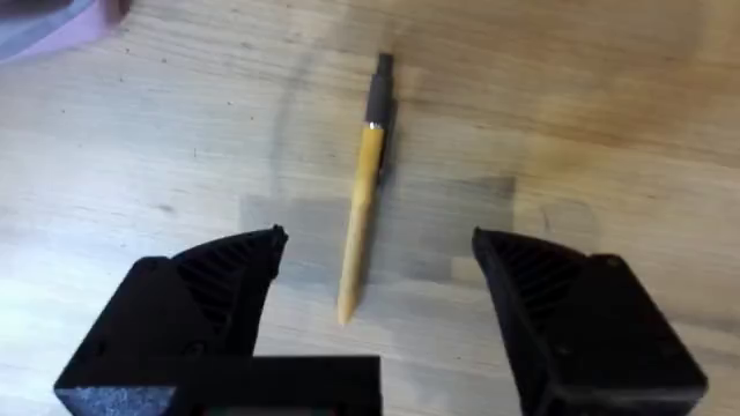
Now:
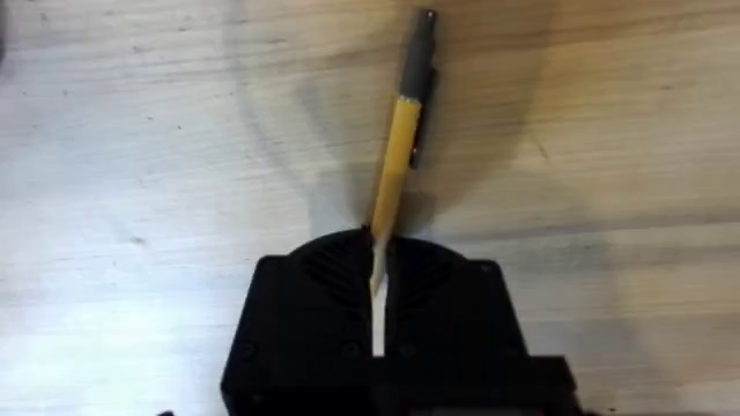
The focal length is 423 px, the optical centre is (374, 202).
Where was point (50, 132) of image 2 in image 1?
[133, 89]
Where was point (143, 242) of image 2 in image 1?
[173, 211]
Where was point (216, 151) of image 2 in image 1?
[275, 148]
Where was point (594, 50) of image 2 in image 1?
[604, 152]
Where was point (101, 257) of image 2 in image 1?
[123, 215]
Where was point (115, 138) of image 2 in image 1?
[190, 111]
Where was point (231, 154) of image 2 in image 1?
[288, 153]
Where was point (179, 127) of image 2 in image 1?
[252, 118]
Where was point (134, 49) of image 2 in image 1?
[242, 44]
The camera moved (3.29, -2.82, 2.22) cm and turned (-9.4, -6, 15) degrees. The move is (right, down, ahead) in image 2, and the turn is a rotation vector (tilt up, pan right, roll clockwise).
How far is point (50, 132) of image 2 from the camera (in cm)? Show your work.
In image 1: (133, 89)
Lens distortion: small
Without the rotation = (133, 89) rotated by (9.4, 6, -15) degrees = (150, 82)
Shift in x = 150 - 50 = 100 px
Pixels from centre = 150 - 374 = -224 px
Depth = (focal length × move right - pixels from centre × move ahead) / shift = (423 × 3.29 - (-224) × 2.22) / 100 = (1391.67 - (-497.28)) / 100 = 1888.95 / 100 = 18.9 cm
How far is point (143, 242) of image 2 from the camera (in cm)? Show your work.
In image 1: (173, 211)
Lens distortion: small
Without the rotation = (173, 211) rotated by (9.4, 6, -15) degrees = (224, 187)
Shift in x = 224 - 143 = 81 px
Pixels from centre = 224 - 374 = -150 px
Depth = (focal length × move right - pixels from centre × move ahead) / shift = (423 × 3.29 - (-150) × 2.22) / 81 = (1391.67 - (-333)) / 81 = 1724.67 / 81 = 21.3 cm
